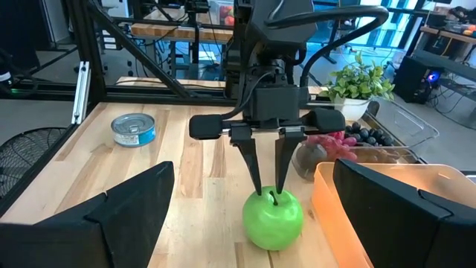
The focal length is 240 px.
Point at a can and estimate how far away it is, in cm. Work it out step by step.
Position in the image: (132, 126)
Edges: (113, 131), (154, 128)
Span in pixels = √((154 - 113)² + (131 - 128)²) = 41 px
Physical span ≈ 7.8 cm
Distance = focal length · physical span / span in pixels = 240 · 7.8 / 41 = 45.7 cm
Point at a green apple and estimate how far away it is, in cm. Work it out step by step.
Position in the image: (273, 216)
Edges: (272, 186), (272, 249)
Span in pixels = 249 - 186 = 63 px
Physical span ≈ 7.7 cm
Distance = focal length · physical span / span in pixels = 240 · 7.7 / 63 = 29.3 cm
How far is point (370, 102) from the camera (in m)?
0.66
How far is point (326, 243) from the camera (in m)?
0.34
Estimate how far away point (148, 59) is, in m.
0.59
